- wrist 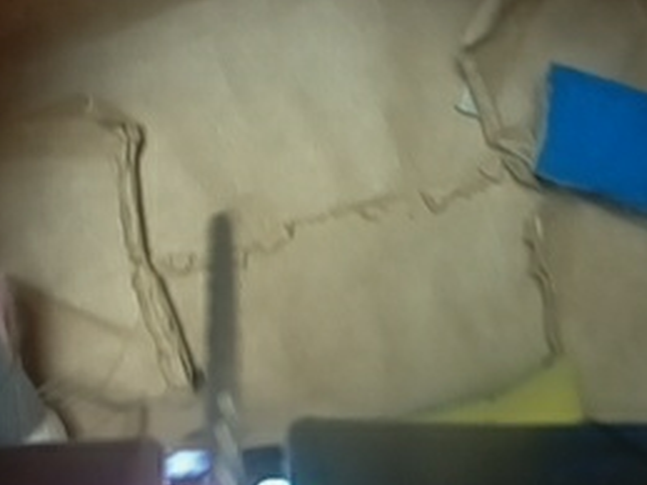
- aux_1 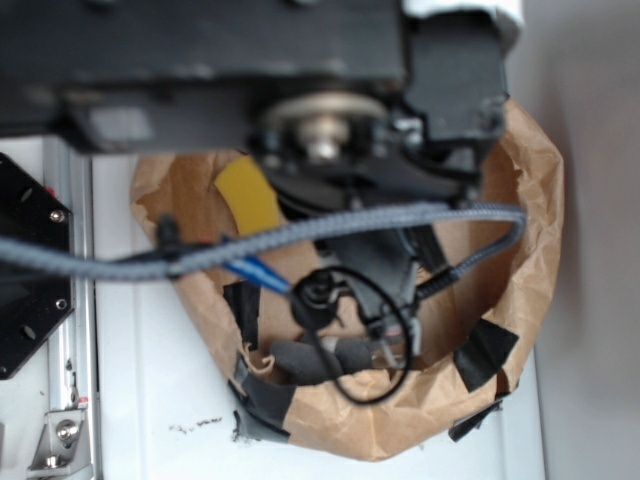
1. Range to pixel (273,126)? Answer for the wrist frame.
about 0.233 m
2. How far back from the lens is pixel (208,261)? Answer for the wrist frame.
about 0.227 m
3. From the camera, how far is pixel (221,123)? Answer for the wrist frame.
about 0.231 m
